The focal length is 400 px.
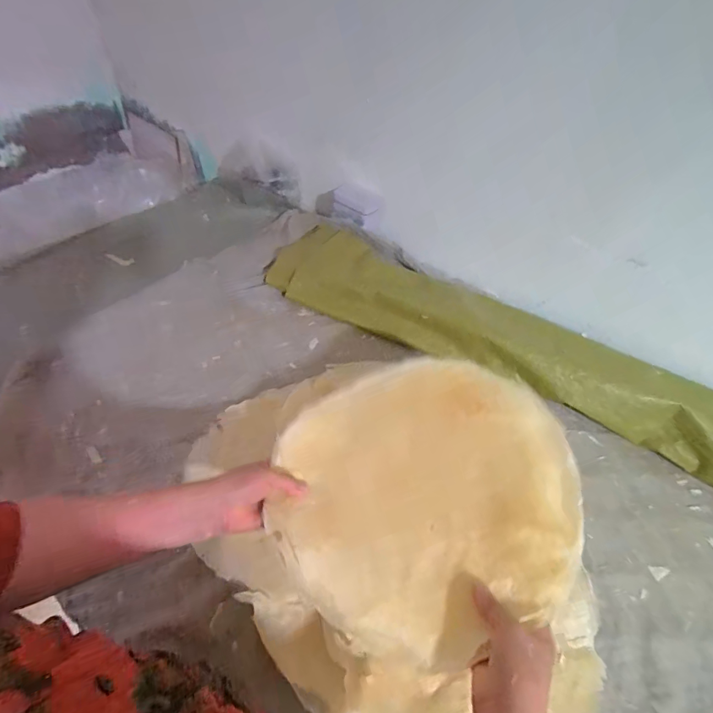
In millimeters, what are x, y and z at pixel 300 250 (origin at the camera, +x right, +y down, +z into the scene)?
(-140, -266, 1000)

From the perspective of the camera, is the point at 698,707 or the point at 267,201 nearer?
the point at 698,707

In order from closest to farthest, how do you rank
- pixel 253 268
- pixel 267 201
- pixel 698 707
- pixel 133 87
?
pixel 698 707 → pixel 253 268 → pixel 267 201 → pixel 133 87

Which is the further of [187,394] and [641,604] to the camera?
[187,394]

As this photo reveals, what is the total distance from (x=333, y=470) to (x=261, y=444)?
0.640ft

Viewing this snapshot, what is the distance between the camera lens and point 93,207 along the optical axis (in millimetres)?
1332

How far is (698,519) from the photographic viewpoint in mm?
680

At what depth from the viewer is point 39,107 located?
1425mm

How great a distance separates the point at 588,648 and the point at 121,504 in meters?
0.596

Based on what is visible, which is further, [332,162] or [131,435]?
[332,162]

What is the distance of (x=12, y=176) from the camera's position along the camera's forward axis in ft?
4.370

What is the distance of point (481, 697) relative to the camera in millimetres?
341

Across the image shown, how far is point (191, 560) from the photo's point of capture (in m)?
0.542

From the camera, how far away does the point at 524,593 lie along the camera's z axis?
41.2cm

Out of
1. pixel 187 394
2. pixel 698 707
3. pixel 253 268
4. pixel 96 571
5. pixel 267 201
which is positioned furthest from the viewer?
pixel 267 201

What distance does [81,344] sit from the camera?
84.3cm

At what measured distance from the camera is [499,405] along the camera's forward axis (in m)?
0.524

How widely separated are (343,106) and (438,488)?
37.28 inches

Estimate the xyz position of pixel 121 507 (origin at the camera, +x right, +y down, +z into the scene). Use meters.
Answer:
(-0.231, 0.149, 0.392)

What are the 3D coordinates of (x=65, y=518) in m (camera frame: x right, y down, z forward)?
(-0.266, 0.148, 0.365)

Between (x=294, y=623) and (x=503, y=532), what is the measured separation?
10.93 inches

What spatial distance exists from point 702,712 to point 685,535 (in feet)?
0.818

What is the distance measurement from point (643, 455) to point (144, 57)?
1.574m
